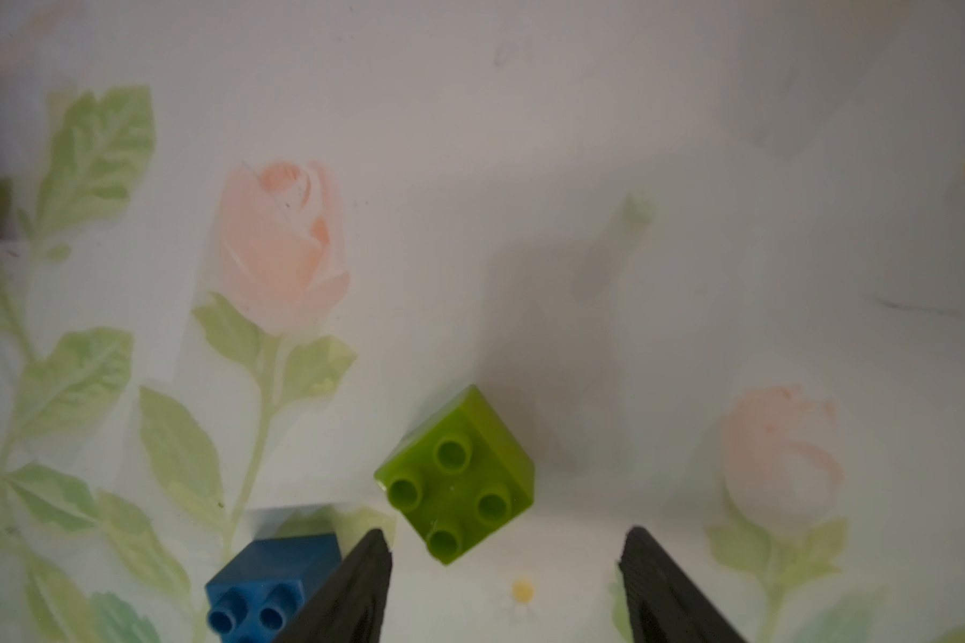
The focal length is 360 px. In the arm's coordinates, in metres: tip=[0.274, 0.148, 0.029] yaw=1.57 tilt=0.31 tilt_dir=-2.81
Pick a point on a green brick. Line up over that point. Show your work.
Green brick: at (455, 476)
Spot straight below the gripper: (514, 491)
Error right in the picture ≈ -0.014 m
Error up in the picture ≈ 0.016 m
Picture right, in the arm's axes = (cos(yaw), sin(yaw)) = (cos(1.57), sin(1.57)) = (0.001, 1.000)
Picture up, in the arm's axes = (-sin(yaw), cos(yaw)) = (-1.000, 0.001)
Move = error right · picture right + error up · picture up = -0.014 · (0.001, 1.000) + 0.016 · (-1.000, 0.001) = (-0.016, -0.014) m
New position = tip + move = (0.274, 0.148) + (-0.016, -0.014) = (0.258, 0.134) m
Length of the move = √((-0.016)² + (-0.014)²) = 0.021 m
Lined up before the move (within 0.02 m)? 0.021 ≥ 0.02, so no
